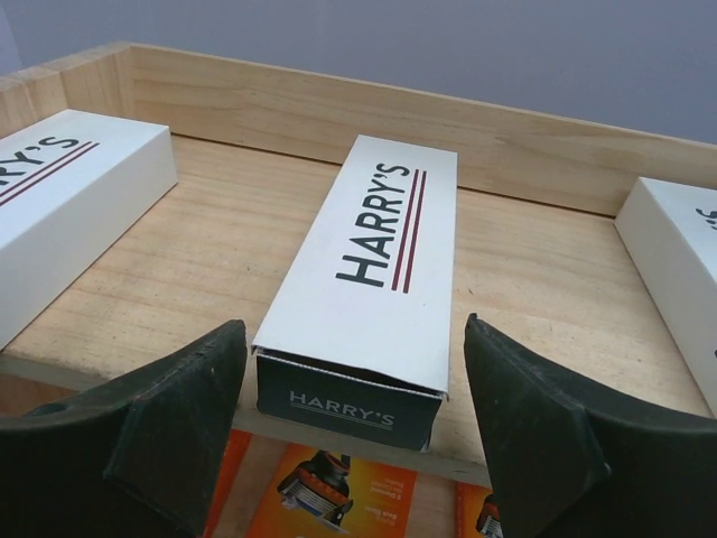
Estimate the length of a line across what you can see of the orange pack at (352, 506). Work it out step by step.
Real span: about 10.0 cm
Opposite edges: (267, 489), (406, 517)
Span in pixels = sqrt((406 - 267)^2 + (517 - 489)^2) = 142 px
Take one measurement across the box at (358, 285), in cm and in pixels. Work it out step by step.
Real span: about 5.6 cm
Opposite edges: (289, 270), (451, 305)
Span in pixels = sqrt((451 - 289)^2 + (305 - 270)^2) = 166 px
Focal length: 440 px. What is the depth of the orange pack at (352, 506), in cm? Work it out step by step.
Depth = focal length * real span / span in pixels = 440 * 10.0 / 142 = 31.0 cm
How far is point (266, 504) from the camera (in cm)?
30.2
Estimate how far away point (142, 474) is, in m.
0.078
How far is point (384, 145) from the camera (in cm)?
24.1
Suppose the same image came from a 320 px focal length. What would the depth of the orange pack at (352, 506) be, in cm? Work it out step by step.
Depth = focal length * real span / span in pixels = 320 * 10.0 / 142 = 22.5 cm
